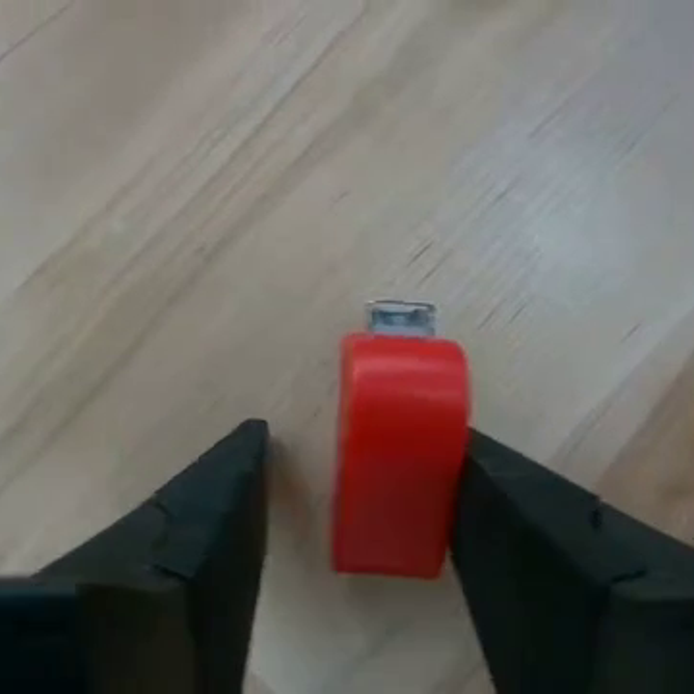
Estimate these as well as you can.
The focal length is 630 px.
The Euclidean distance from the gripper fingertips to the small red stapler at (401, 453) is 0.022 m.
